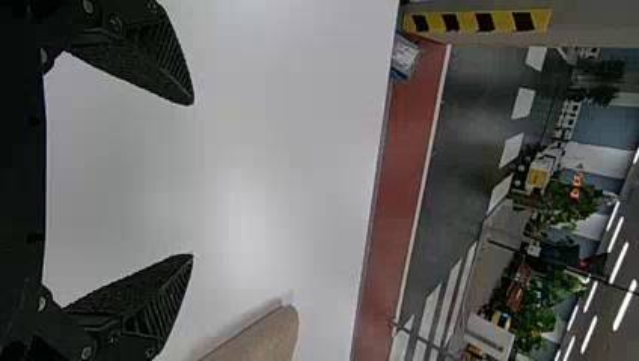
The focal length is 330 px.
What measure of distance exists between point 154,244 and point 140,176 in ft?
0.23

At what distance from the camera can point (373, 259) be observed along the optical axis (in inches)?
108.43

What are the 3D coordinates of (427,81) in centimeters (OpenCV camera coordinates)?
(87.8, -79.6, 265.8)

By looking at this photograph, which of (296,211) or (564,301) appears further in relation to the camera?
(564,301)

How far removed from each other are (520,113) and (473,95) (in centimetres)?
331.7

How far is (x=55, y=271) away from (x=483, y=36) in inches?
93.56

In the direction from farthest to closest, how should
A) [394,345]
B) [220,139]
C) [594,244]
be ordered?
[594,244] > [394,345] > [220,139]

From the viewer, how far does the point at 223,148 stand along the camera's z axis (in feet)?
1.13

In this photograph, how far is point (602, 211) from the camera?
946.5 cm

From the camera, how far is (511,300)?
9.43m

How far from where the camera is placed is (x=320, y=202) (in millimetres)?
504

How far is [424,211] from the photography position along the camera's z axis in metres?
3.40

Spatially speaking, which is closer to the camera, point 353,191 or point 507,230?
point 353,191

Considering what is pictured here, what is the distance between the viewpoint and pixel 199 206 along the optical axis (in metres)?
0.34

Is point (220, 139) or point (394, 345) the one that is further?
point (394, 345)

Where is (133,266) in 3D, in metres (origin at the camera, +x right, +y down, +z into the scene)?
(-0.173, 0.082, 0.301)

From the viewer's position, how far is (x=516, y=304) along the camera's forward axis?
9293 millimetres

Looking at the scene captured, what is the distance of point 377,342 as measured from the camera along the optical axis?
131.57 inches

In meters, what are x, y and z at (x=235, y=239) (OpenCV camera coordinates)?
(-0.100, 0.073, 0.391)

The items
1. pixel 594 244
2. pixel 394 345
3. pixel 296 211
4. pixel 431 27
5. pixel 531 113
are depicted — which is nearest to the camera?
pixel 296 211

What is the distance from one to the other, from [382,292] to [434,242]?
4.066 feet

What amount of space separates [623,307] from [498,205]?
3164 mm

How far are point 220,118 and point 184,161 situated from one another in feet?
0.19
